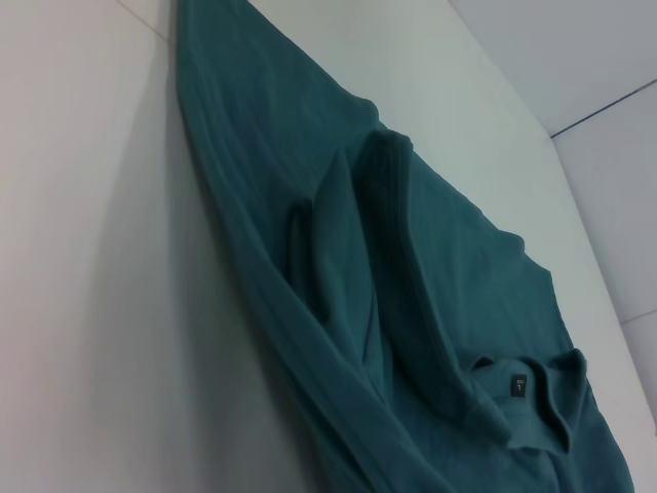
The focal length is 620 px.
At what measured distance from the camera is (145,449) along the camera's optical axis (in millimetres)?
213

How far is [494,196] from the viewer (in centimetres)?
70.3

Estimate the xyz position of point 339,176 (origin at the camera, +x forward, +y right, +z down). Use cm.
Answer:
(32.1, 0.9, -3.9)

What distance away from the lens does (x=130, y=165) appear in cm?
26.6

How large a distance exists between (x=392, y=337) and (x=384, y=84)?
0.31m

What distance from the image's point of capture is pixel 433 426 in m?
0.35

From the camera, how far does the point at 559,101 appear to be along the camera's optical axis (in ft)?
3.60

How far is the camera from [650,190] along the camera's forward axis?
39.89 inches

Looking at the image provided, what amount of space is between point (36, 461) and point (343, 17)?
474 mm

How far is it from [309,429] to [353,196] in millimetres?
120

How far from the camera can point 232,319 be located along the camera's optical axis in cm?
27.4

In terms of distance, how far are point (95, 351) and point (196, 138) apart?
128 millimetres

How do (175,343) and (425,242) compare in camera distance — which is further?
(425,242)

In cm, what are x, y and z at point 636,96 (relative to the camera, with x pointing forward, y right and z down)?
(108.5, 54.1, -26.7)

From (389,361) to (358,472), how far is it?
0.07 metres

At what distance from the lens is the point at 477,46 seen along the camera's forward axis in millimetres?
983

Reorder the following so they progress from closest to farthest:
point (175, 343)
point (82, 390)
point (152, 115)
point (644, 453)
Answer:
point (82, 390)
point (175, 343)
point (152, 115)
point (644, 453)

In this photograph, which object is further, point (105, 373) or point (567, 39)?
point (567, 39)

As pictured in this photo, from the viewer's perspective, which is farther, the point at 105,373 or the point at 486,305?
the point at 486,305

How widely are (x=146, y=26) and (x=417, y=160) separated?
11.20 inches

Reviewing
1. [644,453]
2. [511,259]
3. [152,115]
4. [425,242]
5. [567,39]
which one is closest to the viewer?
[152,115]

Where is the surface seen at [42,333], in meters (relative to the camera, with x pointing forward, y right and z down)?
(0.202, -0.089, 0.026)

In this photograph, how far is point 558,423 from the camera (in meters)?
0.45
